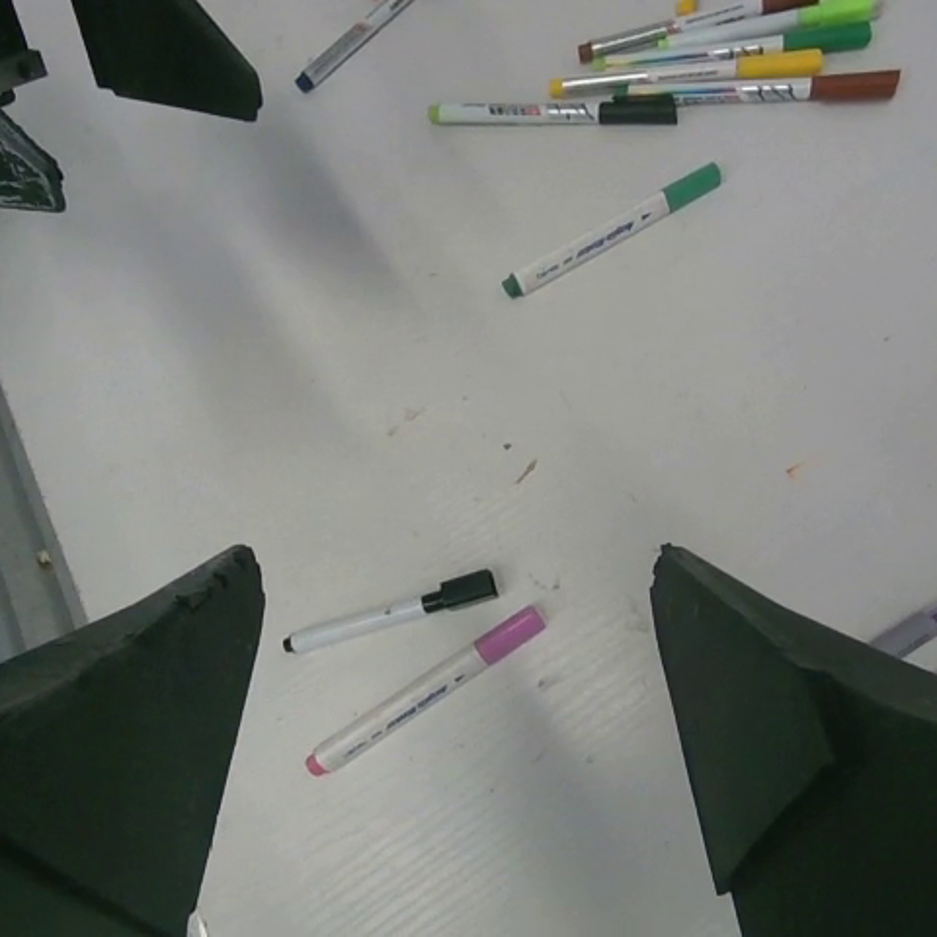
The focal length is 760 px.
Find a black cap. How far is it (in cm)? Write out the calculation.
Location: (473, 586)
Endpoints: (422, 602), (494, 582)
Size in the image = sqrt((494 - 422)**2 + (602 - 582)**2) = 75 px
Real size ~ 3.4 cm
Depth = focal length * real size / size in the image = 760 * 3.4 / 75 = 34.5 cm
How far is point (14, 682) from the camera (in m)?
0.082
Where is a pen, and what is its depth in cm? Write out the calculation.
Location: (494, 645)
Endpoints: (308, 771), (538, 615)
Size in the image = sqrt((538 - 308)**2 + (771 - 615)**2) = 278 px
Real size ~ 12.4 cm
Depth = focal length * real size / size in the image = 760 * 12.4 / 278 = 33.9 cm
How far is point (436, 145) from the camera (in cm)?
44.1
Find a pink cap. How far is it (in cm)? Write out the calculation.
Location: (526, 623)
Endpoints: (480, 656), (540, 615)
Size in the image = sqrt((540 - 480)**2 + (656 - 615)**2) = 73 px
Real size ~ 3.2 cm
Depth = focal length * real size / size in the image = 760 * 3.2 / 73 = 33.3 cm
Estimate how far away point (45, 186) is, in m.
0.200
